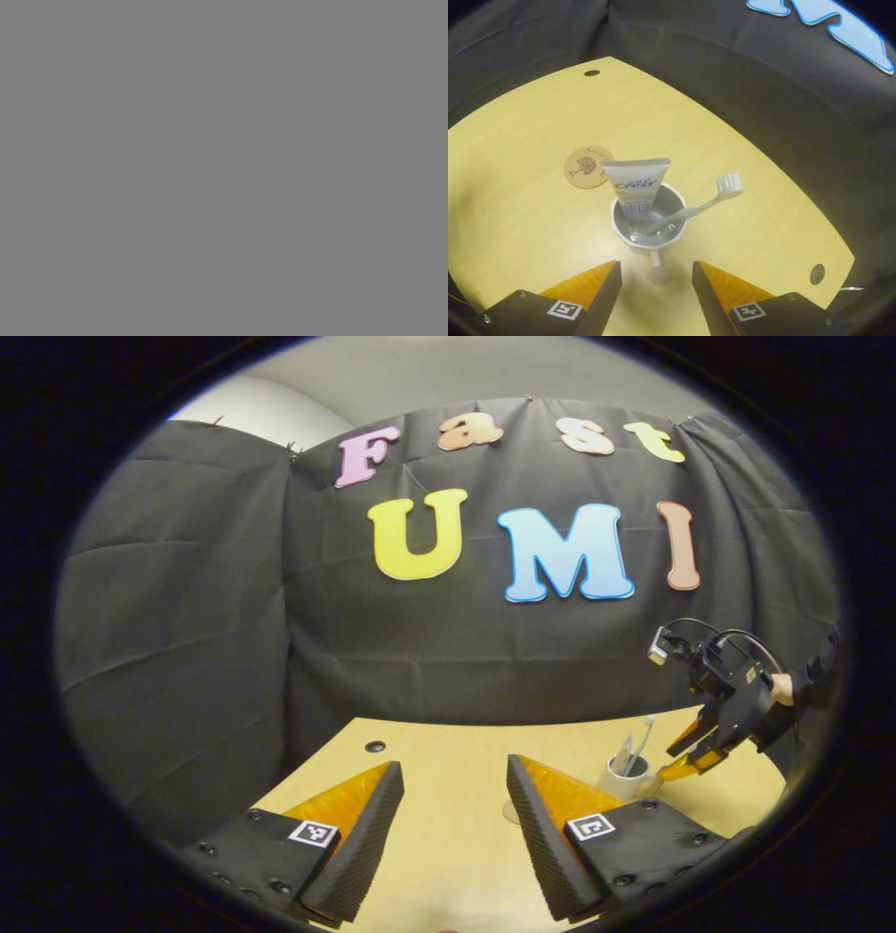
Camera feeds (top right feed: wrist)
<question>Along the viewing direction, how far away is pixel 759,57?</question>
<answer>About 343mm.</answer>
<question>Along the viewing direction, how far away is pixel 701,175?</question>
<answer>About 356mm.</answer>
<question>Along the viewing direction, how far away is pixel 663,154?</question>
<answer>About 367mm.</answer>
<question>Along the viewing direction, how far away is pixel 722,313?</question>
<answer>About 64mm.</answer>
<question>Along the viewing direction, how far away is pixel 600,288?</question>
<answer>About 85mm.</answer>
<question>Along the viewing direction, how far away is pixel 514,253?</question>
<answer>About 185mm.</answer>
